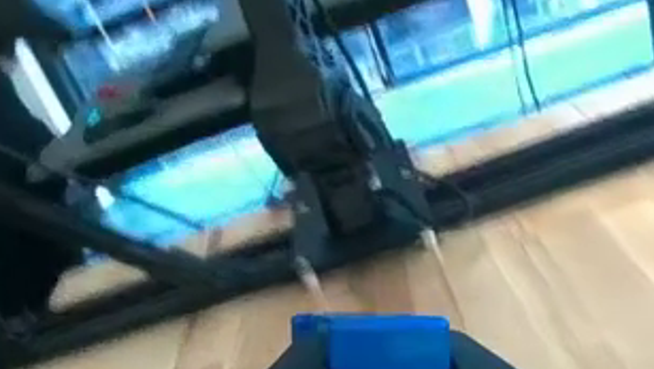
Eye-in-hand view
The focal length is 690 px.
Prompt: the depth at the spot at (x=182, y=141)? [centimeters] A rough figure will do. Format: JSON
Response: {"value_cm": 105}

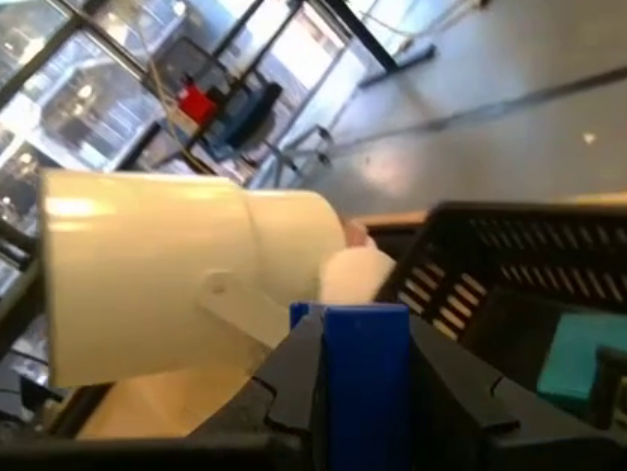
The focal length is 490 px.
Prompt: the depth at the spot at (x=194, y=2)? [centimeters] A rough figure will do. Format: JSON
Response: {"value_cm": 376}

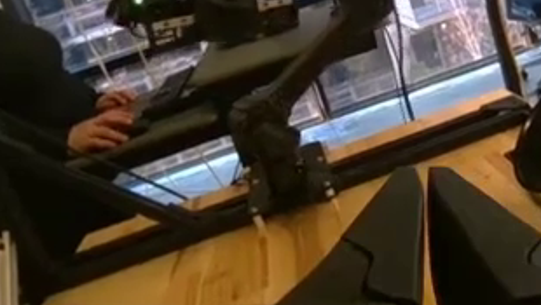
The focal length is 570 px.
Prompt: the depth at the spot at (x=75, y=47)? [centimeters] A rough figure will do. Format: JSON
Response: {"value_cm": 365}

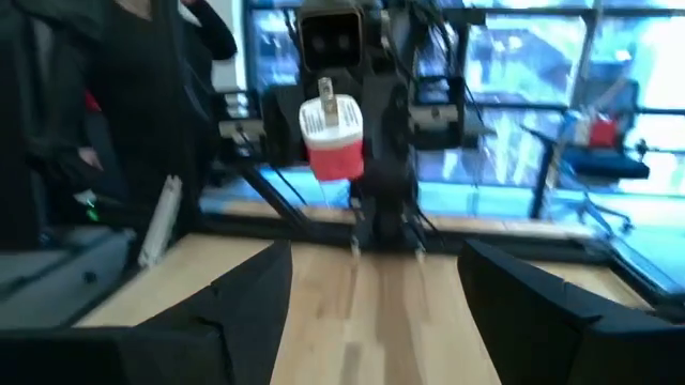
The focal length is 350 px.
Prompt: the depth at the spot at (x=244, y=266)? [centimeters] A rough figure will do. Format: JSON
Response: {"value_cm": 8}

